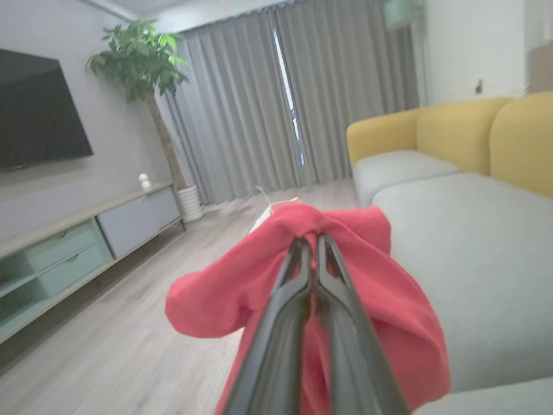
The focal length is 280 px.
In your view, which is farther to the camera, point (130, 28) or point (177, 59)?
point (177, 59)

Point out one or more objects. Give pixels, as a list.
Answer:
- garment (368, 288)

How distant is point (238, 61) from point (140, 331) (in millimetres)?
3046

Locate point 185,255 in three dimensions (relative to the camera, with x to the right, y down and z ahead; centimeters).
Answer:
(-69.3, 36.6, 224.1)

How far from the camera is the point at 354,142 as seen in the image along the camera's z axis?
8.457ft

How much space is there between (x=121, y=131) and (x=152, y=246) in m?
1.128

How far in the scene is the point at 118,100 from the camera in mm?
2868

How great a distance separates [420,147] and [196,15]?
284.6 centimetres

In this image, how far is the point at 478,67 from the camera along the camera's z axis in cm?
176.9

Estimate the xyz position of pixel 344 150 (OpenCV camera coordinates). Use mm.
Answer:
(842, -701, 3428)

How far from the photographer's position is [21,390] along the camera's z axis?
1.175 m

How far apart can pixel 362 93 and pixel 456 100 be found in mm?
1226

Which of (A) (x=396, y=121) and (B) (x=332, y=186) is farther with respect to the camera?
(B) (x=332, y=186)

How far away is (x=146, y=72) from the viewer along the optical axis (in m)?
2.771

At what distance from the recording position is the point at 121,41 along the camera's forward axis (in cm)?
267.7

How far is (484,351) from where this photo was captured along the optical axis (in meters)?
0.427

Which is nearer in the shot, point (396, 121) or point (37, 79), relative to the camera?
point (37, 79)

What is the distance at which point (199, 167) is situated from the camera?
3.823m
